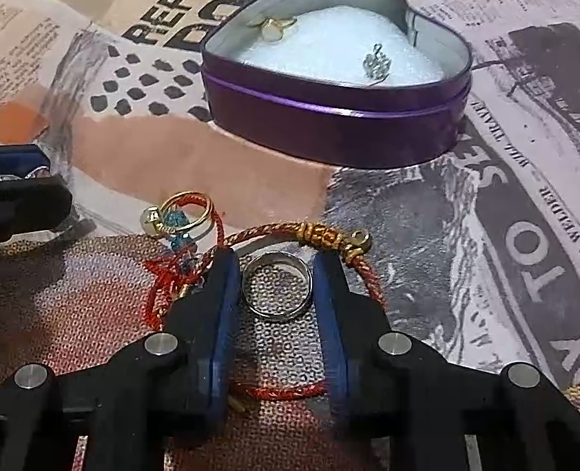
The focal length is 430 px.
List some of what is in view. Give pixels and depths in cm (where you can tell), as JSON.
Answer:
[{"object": "gold ring", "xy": [275, 23]}, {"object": "open purple heart tin", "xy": [339, 124], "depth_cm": 13.7}, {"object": "plain silver band", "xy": [275, 310]}, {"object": "silver pendant", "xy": [376, 63], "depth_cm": 15.2}]

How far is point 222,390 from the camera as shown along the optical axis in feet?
0.255

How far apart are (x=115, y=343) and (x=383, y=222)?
9.4 centimetres

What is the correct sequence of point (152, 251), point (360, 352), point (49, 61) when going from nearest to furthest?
point (360, 352)
point (152, 251)
point (49, 61)

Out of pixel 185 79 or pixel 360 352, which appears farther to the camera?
pixel 185 79

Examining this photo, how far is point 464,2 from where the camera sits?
20.3cm

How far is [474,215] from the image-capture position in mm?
134

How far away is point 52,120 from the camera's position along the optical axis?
6.21 inches

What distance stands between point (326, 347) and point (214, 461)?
0.155 feet

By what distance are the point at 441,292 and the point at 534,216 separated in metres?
0.045

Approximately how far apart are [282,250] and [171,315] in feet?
0.174

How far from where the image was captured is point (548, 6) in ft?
0.668

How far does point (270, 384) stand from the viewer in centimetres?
11.7

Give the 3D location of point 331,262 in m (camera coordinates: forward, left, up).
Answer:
(0.115, -0.011, -0.007)

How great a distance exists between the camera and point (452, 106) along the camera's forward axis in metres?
0.135

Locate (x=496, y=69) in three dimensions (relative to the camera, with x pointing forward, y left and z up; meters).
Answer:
(0.178, -0.102, 0.076)

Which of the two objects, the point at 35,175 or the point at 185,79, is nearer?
the point at 35,175

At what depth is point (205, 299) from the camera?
0.325ft
